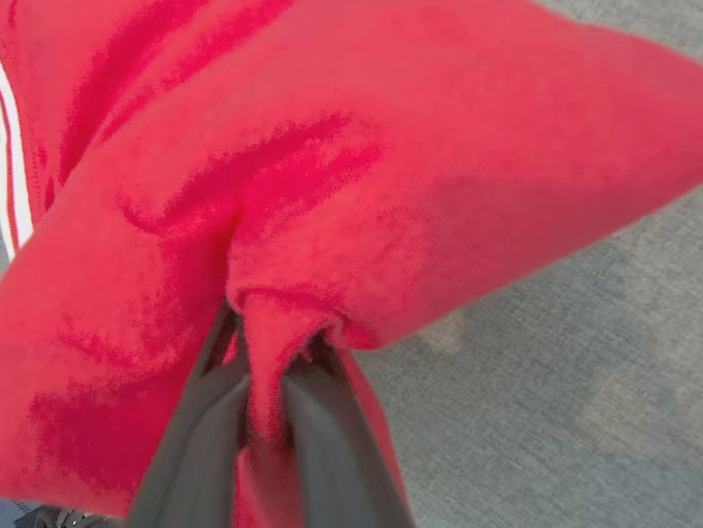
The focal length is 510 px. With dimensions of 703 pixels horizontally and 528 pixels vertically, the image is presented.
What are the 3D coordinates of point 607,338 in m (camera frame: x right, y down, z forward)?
(0.065, 0.019, 0.147)

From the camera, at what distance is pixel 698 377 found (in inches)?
5.59

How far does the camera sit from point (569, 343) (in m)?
0.15

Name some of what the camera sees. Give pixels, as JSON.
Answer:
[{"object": "garment", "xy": [310, 154]}]

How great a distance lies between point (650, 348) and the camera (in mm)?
144

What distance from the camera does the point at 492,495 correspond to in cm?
15.9

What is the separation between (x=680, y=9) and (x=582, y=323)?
81 mm

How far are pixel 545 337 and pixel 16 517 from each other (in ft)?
1.96

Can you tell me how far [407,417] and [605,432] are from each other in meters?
0.05

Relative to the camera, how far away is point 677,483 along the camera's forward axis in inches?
5.72

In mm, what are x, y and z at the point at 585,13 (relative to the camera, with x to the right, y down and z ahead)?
(60, -65, 143)

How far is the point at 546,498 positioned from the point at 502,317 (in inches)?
2.04

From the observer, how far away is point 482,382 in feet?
0.51

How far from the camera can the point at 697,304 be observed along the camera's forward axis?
0.14m

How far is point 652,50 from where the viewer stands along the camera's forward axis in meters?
0.14
